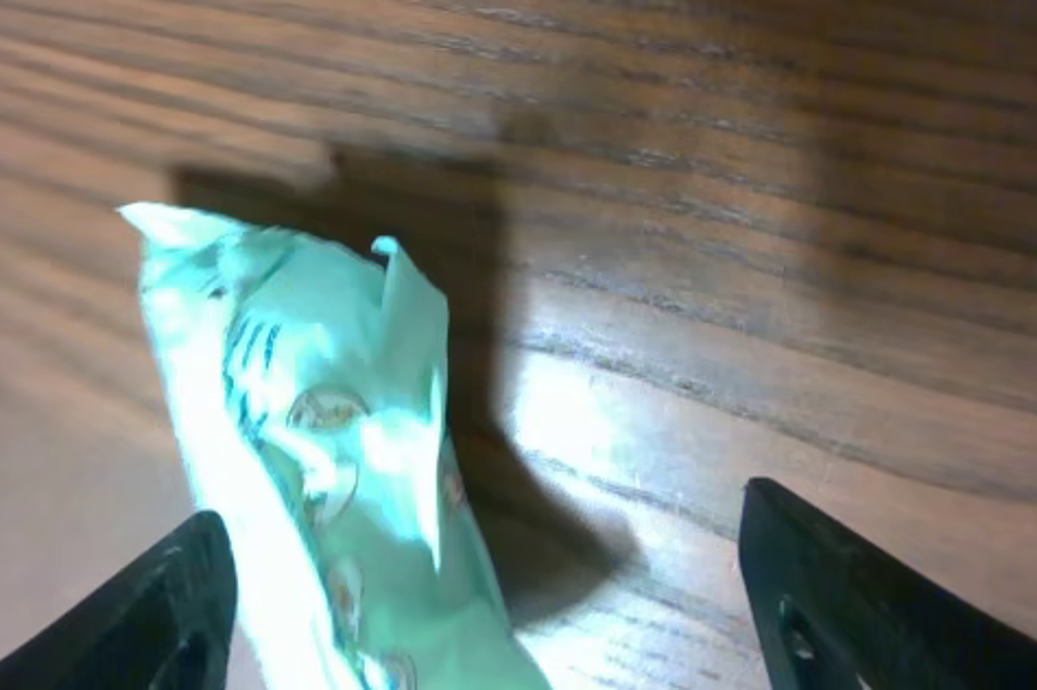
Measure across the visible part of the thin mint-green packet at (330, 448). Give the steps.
Physical size: about 4.6 cm
Endpoints: (191, 486), (443, 419)
Size in the image = sqrt((443 - 191)^2 + (486 - 419)^2) = 261 px
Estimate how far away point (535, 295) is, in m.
0.135
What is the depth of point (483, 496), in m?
0.151
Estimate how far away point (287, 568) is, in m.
0.113
